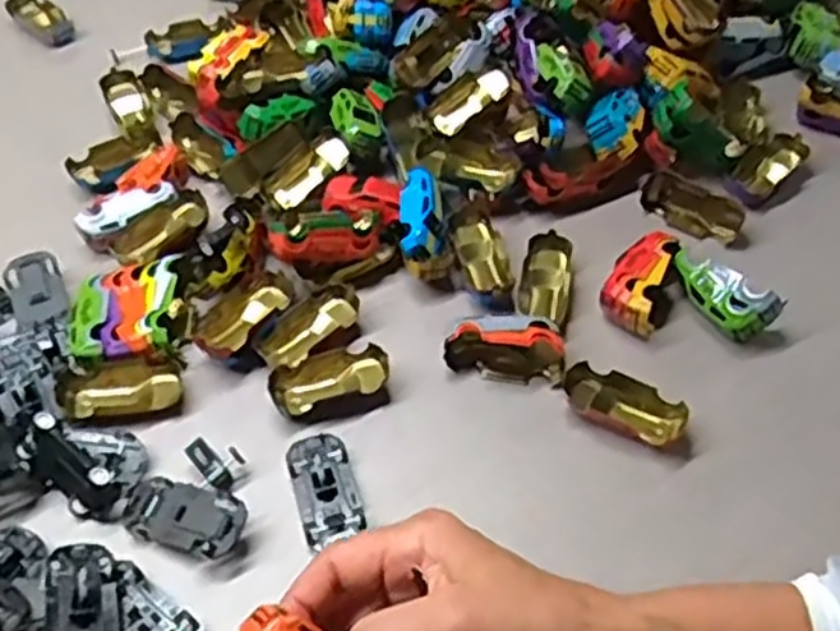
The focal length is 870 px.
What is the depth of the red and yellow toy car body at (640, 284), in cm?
50.7
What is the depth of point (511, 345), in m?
0.467
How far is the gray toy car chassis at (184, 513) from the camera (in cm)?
42.8
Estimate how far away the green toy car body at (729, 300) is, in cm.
49.9
